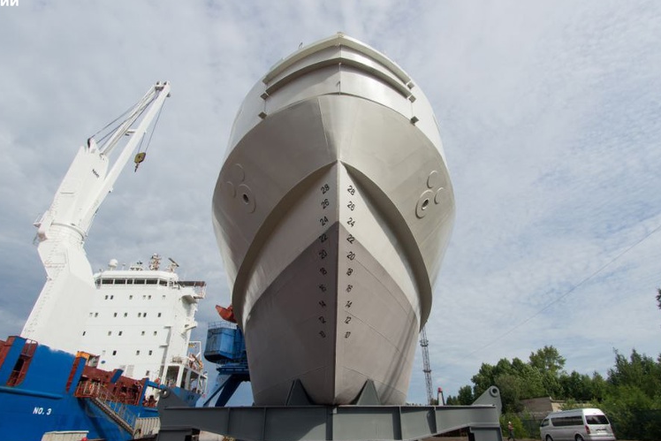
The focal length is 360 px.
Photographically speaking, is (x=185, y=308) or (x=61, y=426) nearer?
(x=61, y=426)

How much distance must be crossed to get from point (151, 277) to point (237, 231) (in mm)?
26131

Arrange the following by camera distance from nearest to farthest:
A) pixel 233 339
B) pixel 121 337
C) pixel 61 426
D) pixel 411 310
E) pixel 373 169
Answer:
pixel 373 169 < pixel 411 310 < pixel 61 426 < pixel 233 339 < pixel 121 337

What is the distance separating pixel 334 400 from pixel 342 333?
3.02 ft

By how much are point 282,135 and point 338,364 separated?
9.75ft

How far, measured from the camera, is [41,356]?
1393 cm

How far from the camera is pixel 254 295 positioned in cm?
573

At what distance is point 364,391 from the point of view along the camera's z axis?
474 cm

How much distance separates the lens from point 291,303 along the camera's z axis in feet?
15.7

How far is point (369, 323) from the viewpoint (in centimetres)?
469

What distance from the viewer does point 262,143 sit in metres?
4.89

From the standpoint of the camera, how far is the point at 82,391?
16456mm

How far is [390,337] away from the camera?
5152 millimetres

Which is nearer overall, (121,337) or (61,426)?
(61,426)

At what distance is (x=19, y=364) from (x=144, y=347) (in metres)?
13.2

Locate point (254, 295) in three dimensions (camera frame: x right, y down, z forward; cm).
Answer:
(-120, 121, 573)

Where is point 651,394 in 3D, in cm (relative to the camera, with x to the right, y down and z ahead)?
(3501, 1896, 3682)

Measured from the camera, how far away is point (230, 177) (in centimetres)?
539

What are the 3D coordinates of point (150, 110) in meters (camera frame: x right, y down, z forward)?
(-14.84, -8.99, 31.39)

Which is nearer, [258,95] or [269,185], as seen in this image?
[269,185]

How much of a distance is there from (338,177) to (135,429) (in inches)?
782

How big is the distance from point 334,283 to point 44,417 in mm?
16211

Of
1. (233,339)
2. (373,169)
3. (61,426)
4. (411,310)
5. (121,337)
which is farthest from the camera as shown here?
(121,337)
